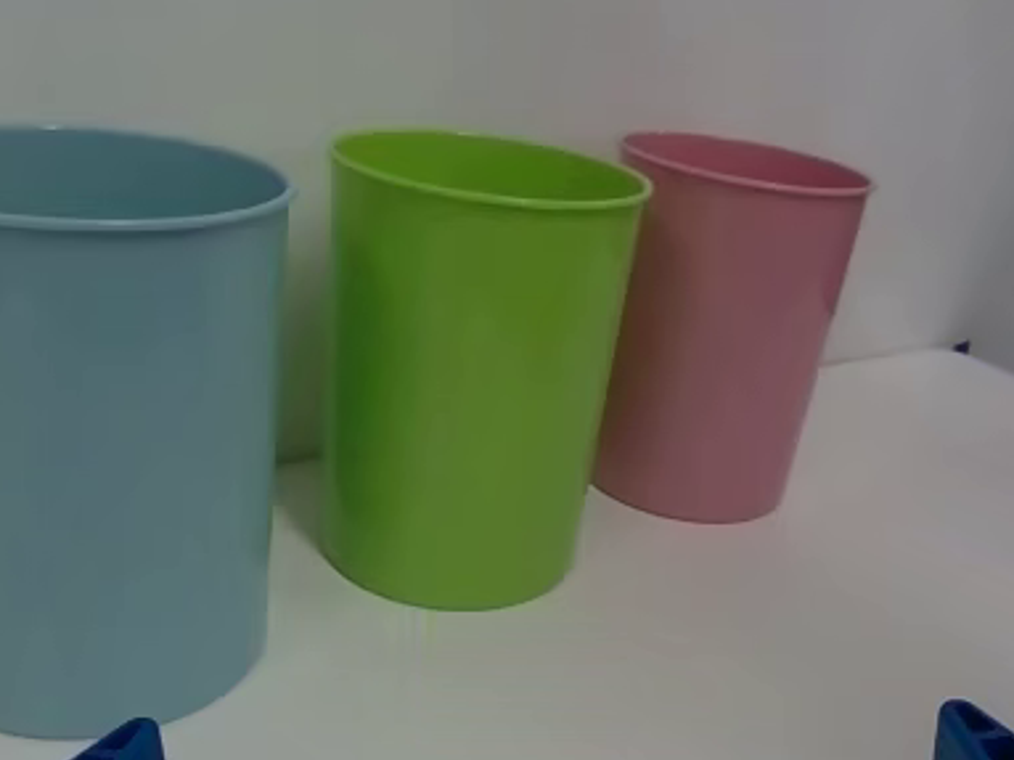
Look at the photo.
Find the true width of the green bin at column 472, row 377. (in millimeters) Number only. -> 136
What's your best estimate of how long the green bin at column 472, row 377 is (millimeters)? Number only. -> 261
How far back from the lens is the green bin at column 472, row 377 (millimeters)? Number only. -> 469
What's the length of the vector from the light blue bin at column 88, row 443 to the pink bin at column 726, row 340 (millimeters)? Number only. -> 350
